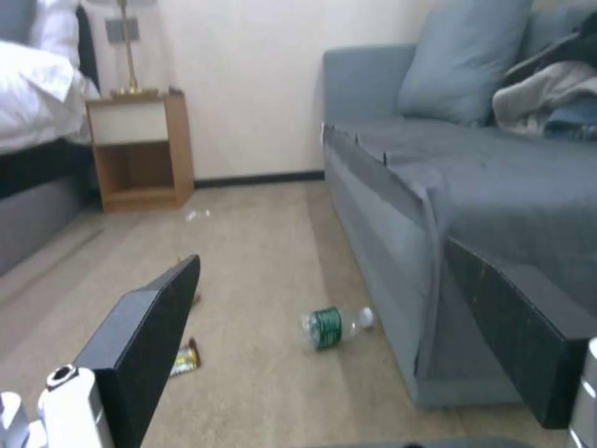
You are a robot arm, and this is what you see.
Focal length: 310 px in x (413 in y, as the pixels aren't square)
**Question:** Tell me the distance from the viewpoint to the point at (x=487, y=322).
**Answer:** The camera is 102 mm from the point at (x=487, y=322).

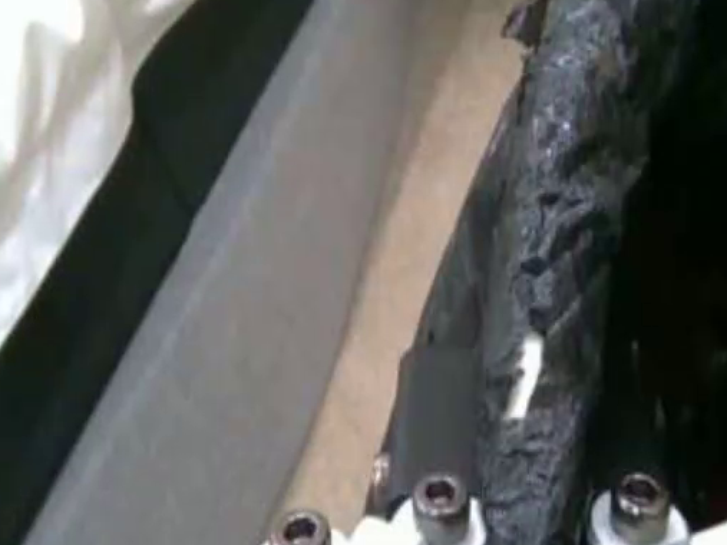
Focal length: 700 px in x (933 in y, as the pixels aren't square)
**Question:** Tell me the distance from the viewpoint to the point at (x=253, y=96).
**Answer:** The camera is 685 mm from the point at (x=253, y=96).

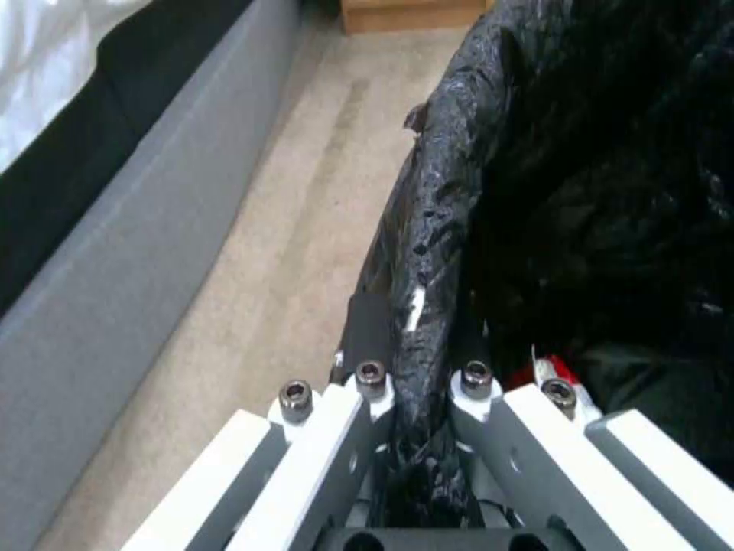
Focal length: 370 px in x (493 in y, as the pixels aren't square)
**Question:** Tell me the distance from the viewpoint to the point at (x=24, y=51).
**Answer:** The camera is 344 mm from the point at (x=24, y=51).

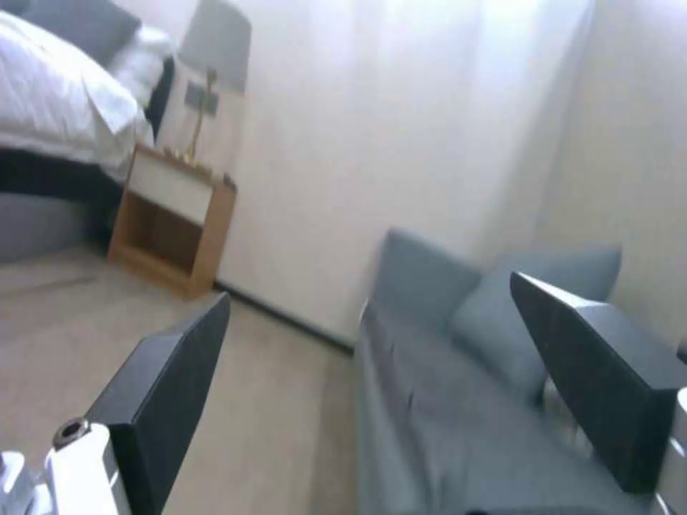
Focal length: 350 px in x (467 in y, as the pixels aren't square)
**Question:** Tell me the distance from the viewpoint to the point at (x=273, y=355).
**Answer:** The camera is 1495 mm from the point at (x=273, y=355).

